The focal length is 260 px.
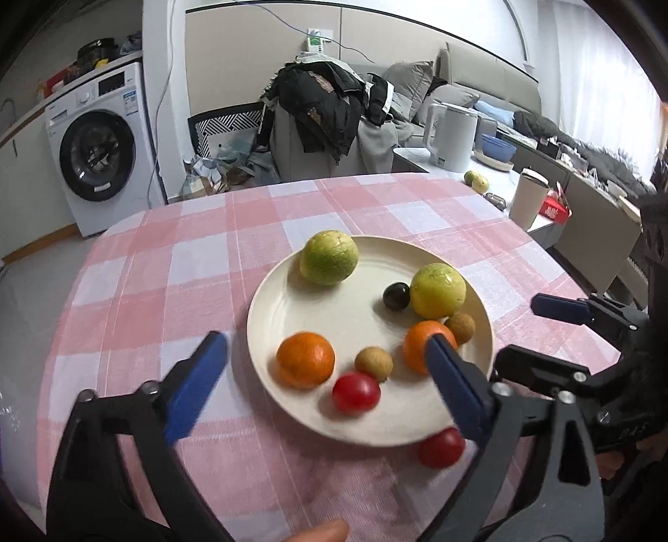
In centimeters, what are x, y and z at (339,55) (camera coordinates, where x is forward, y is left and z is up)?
(140.5, -5.1, 156.1)

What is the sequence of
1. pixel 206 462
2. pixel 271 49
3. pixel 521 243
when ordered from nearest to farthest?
pixel 206 462 < pixel 521 243 < pixel 271 49

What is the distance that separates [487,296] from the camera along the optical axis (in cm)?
27.7

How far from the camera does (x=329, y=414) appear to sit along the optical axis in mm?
179

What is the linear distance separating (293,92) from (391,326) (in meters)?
1.138

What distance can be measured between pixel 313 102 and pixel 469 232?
3.074 feet

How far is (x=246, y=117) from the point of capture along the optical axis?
1568mm

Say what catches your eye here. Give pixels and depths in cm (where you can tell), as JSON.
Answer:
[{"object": "dark plum", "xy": [396, 296], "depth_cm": 24.6}, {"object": "red tomato", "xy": [355, 392], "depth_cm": 16.9}, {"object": "cup", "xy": [529, 199], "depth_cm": 54.7}, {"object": "spare green fruit", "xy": [476, 181], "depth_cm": 72.3}, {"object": "cream plate", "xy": [354, 322], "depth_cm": 24.5}, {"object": "washing machine", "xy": [102, 154]}]

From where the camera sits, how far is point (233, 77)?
1.306m

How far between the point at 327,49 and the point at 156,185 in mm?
1481

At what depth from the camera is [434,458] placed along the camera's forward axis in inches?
5.36

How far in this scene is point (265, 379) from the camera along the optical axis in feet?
0.566

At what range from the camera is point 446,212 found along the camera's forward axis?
0.414 meters

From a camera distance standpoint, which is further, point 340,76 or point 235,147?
point 235,147

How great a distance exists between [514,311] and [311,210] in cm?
32.1

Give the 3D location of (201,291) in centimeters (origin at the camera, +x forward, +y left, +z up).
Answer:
(26.7, 15.0, -2.4)

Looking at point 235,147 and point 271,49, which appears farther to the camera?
point 235,147

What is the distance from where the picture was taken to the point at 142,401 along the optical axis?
5.4 cm
